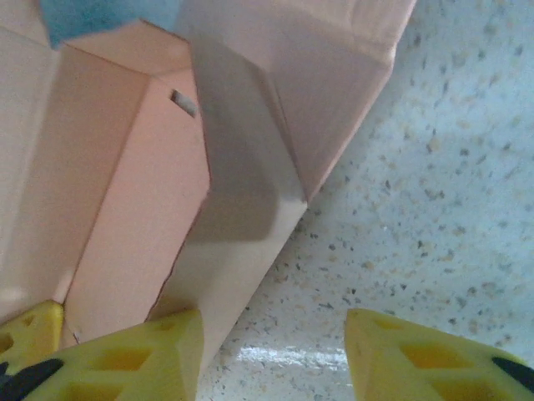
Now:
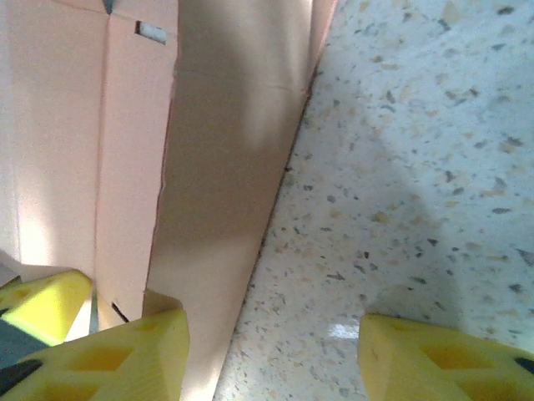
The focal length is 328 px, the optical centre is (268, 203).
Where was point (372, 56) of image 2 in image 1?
[379, 155]
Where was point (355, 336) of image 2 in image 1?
[335, 352]
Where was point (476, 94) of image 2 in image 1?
[442, 196]
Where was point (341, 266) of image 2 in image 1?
[332, 298]
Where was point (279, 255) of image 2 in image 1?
[278, 285]
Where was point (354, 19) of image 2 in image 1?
[369, 127]
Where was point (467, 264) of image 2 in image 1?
[424, 304]
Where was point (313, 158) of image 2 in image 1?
[322, 215]
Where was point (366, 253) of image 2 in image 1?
[353, 290]
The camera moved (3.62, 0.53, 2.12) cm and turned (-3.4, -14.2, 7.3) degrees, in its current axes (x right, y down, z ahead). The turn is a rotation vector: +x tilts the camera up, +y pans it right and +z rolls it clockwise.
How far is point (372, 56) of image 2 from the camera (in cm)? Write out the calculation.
Match in image 1: (379, 155)
Lens distortion: small
Corrected for the turn = (379, 155) rotated by (3.4, 14.2, -7.3) degrees = (472, 106)
Disparity in x = 472 - 372 = 100 px
Pixels from centre = 472 - 268 = 204 px
Depth = (focal length * move right - pixels from centre * move ahead) / disparity = (328 * 3.62 - 204 * 2.12) / 100 = (1187.36 - 432.48) / 100 = 754.88 / 100 = 7.5 cm
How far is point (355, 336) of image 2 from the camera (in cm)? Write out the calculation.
Match in image 1: (335, 352)
Lens distortion: small
Corrected for the turn = (335, 352) rotated by (3.4, 14.2, -7.3) degrees = (442, 326)
Disparity in x = 442 - 355 = 87 px
Pixels from centre = 442 - 268 = 174 px
Depth = (focal length * move right - pixels from centre * move ahead) / disparity = (328 * 3.62 - 174 * 2.12) / 87 = (1187.36 - 368.88) / 87 = 818.48 / 87 = 9.4 cm
